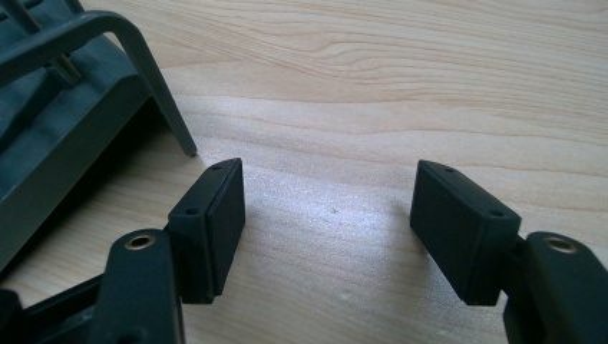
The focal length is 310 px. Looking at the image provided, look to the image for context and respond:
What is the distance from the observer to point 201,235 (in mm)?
63

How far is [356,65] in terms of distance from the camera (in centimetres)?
14.0

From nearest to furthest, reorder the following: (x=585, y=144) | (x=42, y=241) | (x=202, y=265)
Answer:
(x=202, y=265), (x=42, y=241), (x=585, y=144)

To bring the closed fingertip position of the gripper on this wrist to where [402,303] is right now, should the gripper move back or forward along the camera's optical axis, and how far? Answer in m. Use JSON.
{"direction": "back", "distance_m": 0.020}

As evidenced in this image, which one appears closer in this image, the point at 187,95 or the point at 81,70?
the point at 81,70

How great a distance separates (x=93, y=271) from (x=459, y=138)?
0.135 metres

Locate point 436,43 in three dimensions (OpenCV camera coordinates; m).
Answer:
(0.064, -0.062, 0.148)

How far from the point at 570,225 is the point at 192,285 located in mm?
120

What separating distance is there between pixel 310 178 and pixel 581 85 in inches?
5.04

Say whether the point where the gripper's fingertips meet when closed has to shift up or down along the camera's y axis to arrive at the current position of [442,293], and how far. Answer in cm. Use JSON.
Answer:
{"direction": "down", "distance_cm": 2.8}

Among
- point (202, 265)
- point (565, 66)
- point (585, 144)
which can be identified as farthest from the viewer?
point (565, 66)

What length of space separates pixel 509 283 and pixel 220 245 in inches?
2.44

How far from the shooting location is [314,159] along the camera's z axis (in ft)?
0.378

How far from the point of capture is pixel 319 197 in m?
0.108

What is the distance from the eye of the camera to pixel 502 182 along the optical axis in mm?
111

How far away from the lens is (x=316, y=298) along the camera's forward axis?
0.092m

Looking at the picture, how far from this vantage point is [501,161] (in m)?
0.116

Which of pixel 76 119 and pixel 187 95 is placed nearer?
pixel 76 119

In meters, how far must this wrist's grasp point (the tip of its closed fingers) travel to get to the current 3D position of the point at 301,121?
0.032

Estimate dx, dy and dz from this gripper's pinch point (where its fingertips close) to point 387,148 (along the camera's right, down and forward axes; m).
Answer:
(0.023, -0.018, 0.006)

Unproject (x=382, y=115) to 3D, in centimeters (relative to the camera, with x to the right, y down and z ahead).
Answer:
(3.2, -2.3, 12.6)

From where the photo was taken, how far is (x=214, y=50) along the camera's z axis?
0.144m

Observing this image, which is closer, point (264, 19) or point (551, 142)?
point (551, 142)

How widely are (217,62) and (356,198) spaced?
88mm

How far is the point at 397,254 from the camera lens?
0.324 ft

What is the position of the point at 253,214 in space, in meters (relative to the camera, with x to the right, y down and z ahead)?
(-0.017, 0.014, 0.105)
